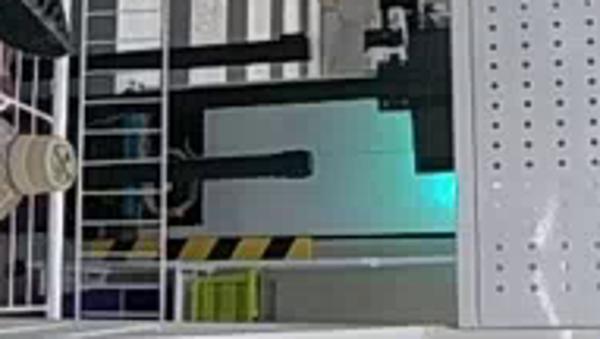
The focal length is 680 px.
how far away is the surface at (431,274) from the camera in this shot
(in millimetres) 2035 millimetres.
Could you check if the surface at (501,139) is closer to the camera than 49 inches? Yes.
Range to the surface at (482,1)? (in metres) 0.547 metres.
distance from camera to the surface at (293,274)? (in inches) 84.5 inches.
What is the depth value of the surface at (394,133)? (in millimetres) 2189 millimetres.
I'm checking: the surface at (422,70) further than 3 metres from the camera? No.
